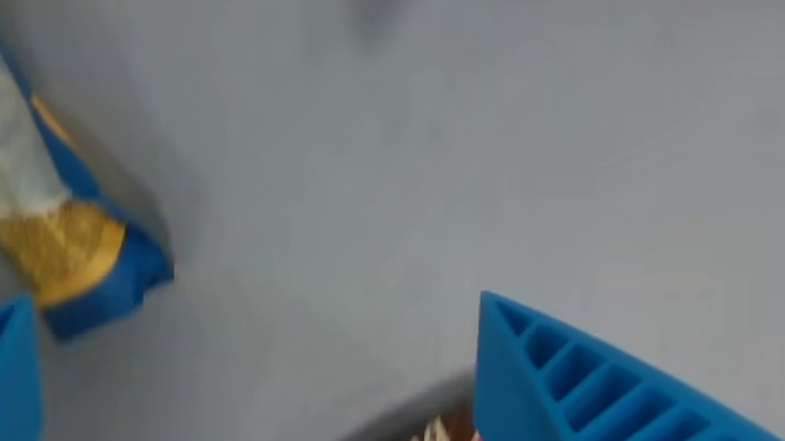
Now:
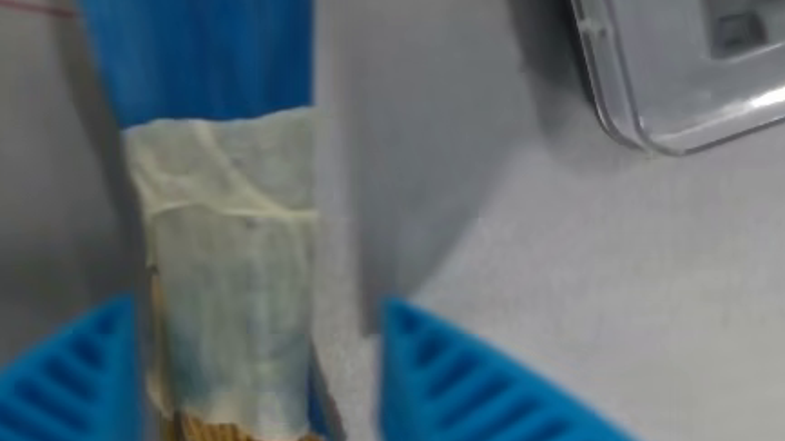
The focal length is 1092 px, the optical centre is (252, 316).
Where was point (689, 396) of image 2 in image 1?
[622, 168]
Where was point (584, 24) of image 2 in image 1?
out of view
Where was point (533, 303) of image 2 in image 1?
[486, 104]
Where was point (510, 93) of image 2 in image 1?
out of view
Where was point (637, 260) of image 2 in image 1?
[564, 57]
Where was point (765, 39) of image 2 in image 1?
out of view
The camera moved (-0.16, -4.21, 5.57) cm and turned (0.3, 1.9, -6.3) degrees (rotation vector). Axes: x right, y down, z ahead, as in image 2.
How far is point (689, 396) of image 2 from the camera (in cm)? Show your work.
Same point in image 1: (622, 168)
Lens distortion: small
With the camera's turn undone = (622, 168) rotated by (-0.3, -1.9, 6.3) degrees = (595, 214)
Disparity in y = 214 - 396 = -182 px
Pixels from centre = 214 - 316 = -102 px
Depth = (focal length * move down - pixels from centre * move ahead) / disparity = (1092 * (-4.21) - (-102) * 5.57) / (-182) = (-4597.32 - (-568.14)) / (-182) = -4029.18 / (-182) = 22.1 cm
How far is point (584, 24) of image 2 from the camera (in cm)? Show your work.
Same point in image 1: out of view, so can't triangulate
Depth: about 17.9 cm
